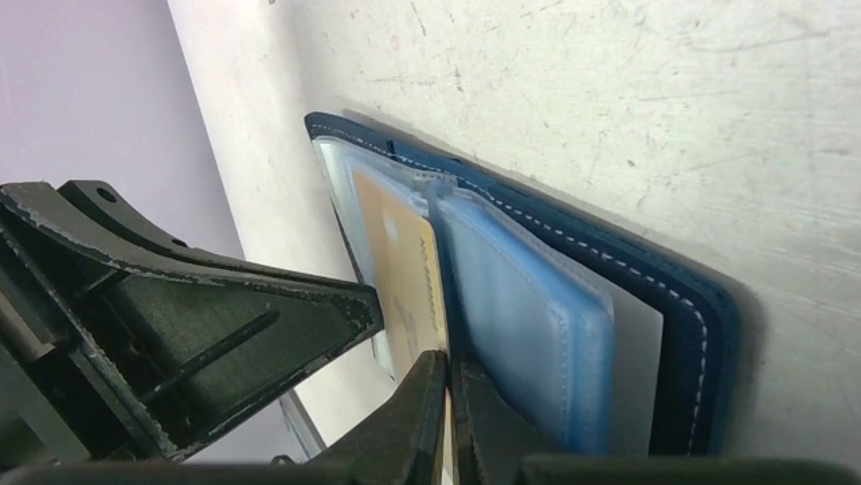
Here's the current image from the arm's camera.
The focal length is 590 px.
<question>Which way does the wallet @ (599, 329) travel if it's shoved outward, away from the photo's middle, left or right?</question>
<answer>right</answer>
<question>Moving sideways at a steady speed, the wallet @ (599, 329) would exit the picture quickest by heading which way, right or left?</question>
<answer>right</answer>
